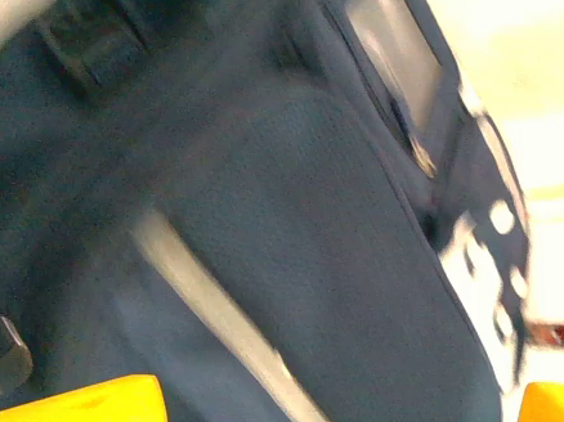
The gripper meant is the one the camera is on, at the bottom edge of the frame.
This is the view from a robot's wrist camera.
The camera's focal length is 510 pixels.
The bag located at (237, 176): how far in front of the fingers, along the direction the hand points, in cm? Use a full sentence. In the gripper's forward direction, the gap from the tips to the bag located at (237, 176) measures 9.9 cm.
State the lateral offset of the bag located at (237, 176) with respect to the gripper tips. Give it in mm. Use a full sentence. The side-to-side move that centers the gripper on the bag located at (237, 176) is 38 mm left.
